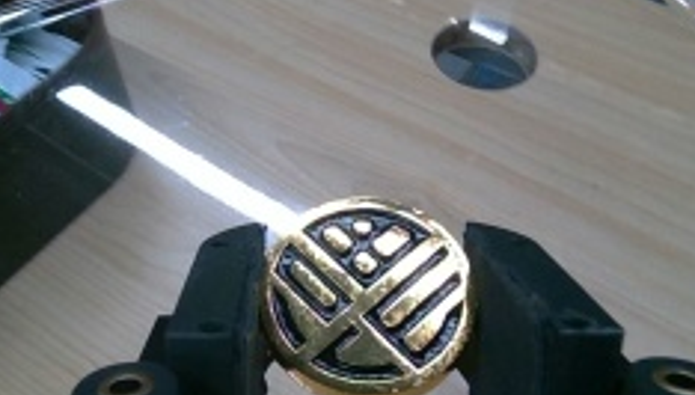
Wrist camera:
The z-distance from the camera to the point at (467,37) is 32.5 centimeters.
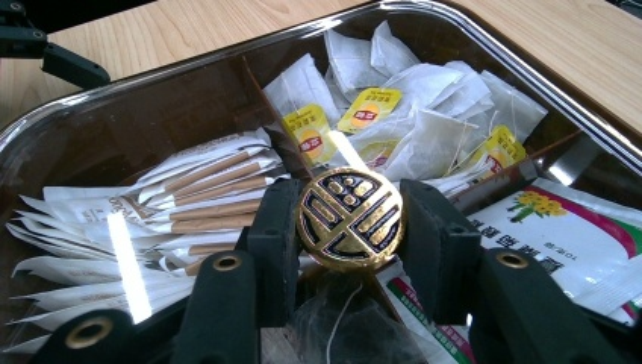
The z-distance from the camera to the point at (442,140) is 15.7 centimeters.
